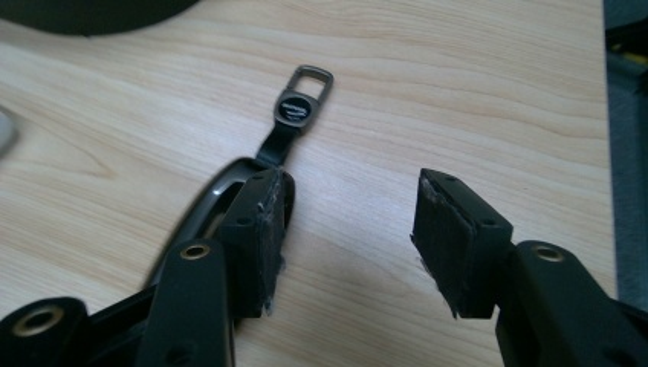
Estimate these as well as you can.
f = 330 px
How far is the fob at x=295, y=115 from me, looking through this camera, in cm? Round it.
about 16 cm
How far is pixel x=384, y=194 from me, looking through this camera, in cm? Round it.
about 15 cm
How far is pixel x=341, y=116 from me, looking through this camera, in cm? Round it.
about 17 cm
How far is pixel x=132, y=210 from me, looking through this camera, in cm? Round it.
about 14 cm
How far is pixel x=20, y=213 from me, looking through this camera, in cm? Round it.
about 14 cm
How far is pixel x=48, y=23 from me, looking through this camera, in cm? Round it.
about 18 cm
